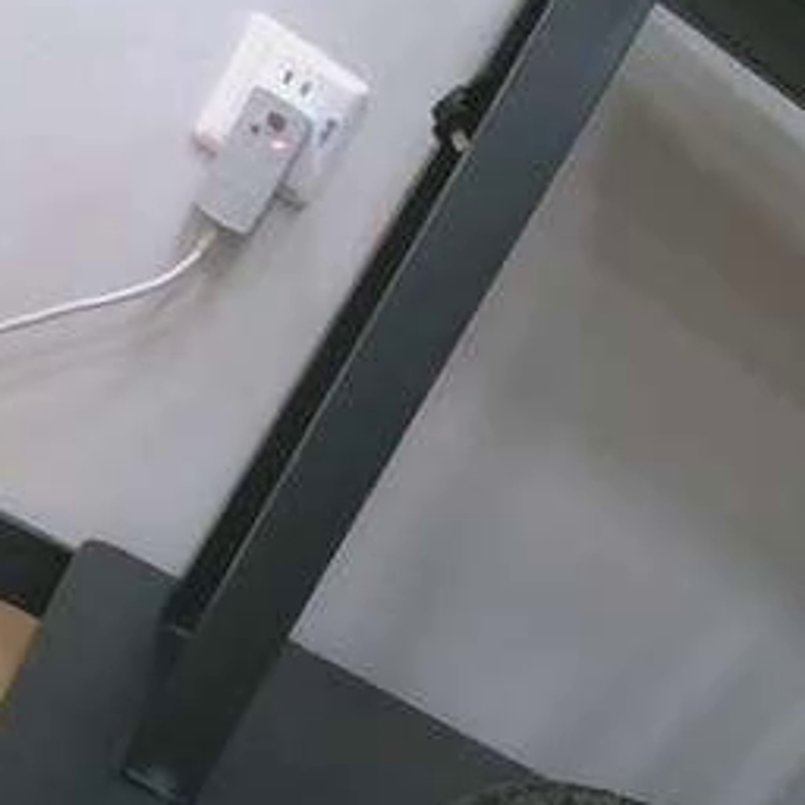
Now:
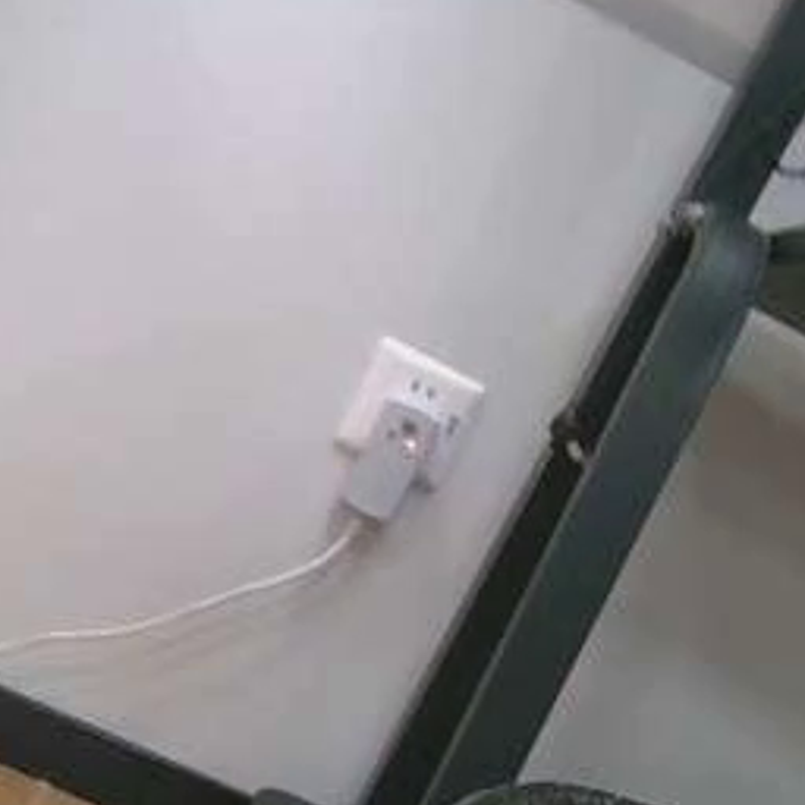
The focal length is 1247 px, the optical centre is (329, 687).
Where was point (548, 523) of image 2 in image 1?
[424, 236]
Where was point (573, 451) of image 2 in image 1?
[457, 141]
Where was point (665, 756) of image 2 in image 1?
[534, 536]
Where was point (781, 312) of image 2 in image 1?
[702, 17]
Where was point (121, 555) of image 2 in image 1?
out of view
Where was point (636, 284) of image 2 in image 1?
out of view
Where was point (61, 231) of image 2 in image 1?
out of view
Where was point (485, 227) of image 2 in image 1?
out of view
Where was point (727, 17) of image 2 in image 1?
out of view
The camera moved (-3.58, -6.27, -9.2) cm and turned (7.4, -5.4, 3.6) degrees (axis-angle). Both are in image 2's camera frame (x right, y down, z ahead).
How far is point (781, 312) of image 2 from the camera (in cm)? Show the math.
Match in image 1: (702, 17)
Lens distortion: too large to triangulate
Estimated depth ≈ 80.6 cm
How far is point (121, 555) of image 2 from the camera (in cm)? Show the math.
Match in image 1: out of view, so can't triangulate
Estimated depth ≈ 96.0 cm
